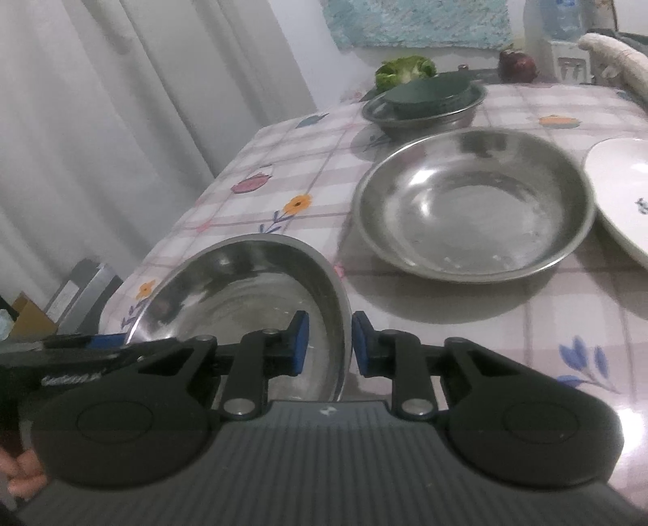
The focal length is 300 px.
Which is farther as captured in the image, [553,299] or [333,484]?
[553,299]

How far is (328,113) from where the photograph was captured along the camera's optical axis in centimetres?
57.3

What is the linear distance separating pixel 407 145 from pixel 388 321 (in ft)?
0.599

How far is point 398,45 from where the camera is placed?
169.2cm

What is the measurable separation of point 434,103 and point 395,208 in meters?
0.145

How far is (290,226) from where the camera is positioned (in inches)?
12.56

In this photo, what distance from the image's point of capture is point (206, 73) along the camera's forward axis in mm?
1312

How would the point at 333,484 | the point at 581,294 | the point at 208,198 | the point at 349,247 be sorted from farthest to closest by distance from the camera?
1. the point at 208,198
2. the point at 349,247
3. the point at 581,294
4. the point at 333,484

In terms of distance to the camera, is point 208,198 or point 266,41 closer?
point 208,198

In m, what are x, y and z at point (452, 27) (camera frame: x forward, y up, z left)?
(1.467, 1.430, -0.806)

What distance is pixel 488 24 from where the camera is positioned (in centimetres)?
134.1

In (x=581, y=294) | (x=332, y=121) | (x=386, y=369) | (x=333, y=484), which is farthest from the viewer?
(x=332, y=121)

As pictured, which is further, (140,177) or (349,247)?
(140,177)

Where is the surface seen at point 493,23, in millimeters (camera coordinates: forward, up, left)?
(1317, 1430, -1059)

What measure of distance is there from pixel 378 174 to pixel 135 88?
1.311m

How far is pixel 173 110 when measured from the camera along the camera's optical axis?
45.18 inches

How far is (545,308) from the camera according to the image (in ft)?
0.498

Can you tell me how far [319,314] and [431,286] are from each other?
8.5 cm

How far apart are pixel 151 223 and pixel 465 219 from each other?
4.277 feet

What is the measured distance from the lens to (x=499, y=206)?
0.742ft

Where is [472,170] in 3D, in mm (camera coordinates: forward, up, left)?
(265, 74, -140)

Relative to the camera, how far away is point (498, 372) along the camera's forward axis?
2.68 inches

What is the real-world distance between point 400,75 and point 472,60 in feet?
4.891
